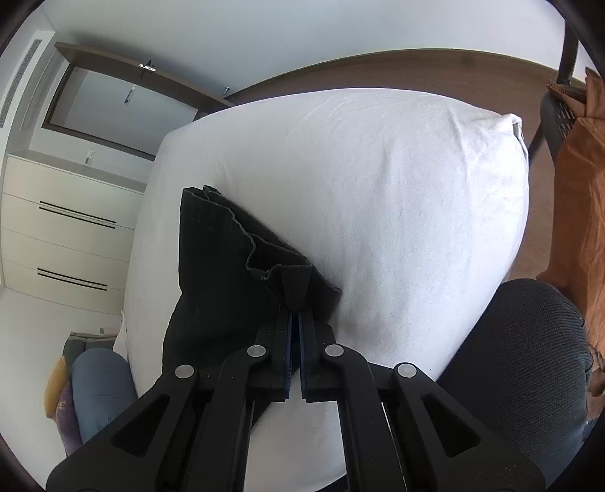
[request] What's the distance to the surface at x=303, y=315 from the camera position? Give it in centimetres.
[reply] ~10.4 cm
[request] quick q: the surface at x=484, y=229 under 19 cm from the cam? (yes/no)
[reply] yes
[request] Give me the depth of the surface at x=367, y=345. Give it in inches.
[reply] ~3.9 in
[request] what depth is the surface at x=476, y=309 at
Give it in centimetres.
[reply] ~8.1 cm
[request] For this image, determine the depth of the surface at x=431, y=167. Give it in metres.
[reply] ~0.093 m
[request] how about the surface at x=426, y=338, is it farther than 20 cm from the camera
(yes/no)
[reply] no
